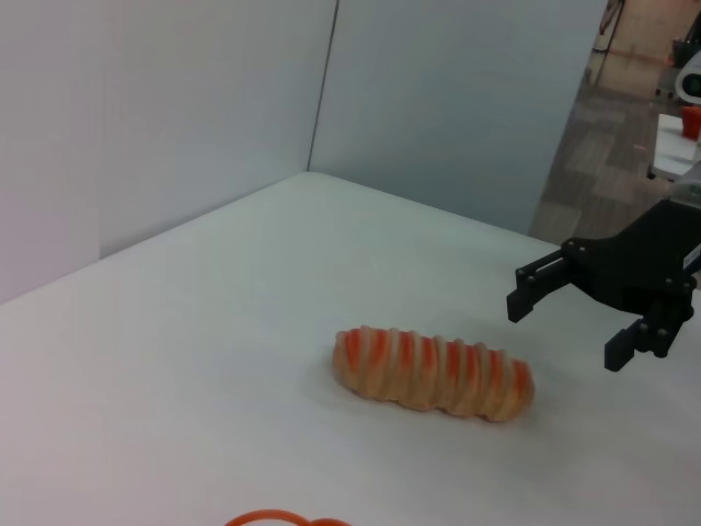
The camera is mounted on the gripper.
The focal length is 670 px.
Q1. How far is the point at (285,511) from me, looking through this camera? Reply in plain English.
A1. Roughly 35.0 cm from the viewpoint.

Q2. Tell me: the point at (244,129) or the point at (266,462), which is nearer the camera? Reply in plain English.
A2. The point at (266,462).

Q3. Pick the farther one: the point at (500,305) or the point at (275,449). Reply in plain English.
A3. It's the point at (500,305).

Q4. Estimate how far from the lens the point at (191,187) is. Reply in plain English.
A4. About 65.2 cm from the camera.

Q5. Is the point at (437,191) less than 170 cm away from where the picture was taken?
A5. Yes

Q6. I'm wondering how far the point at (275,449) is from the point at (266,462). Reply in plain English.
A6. About 1.2 cm.

